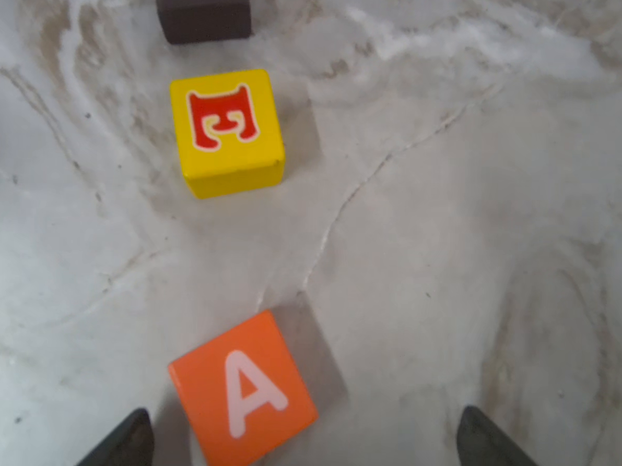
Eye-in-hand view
Operator: In pixel coordinates where y counts downward from the top row, which of the cube at pixel (x=232, y=156) or the block at pixel (x=243, y=393) has the smaller y value? Answer in JSON.
Robot: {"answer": "the cube"}
Operator: Measuring distance in pixels from the image's bottom edge, which of the cube at pixel (x=232, y=156) or the block at pixel (x=243, y=393) is farther? Answer in JSON.
Robot: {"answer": "the cube"}
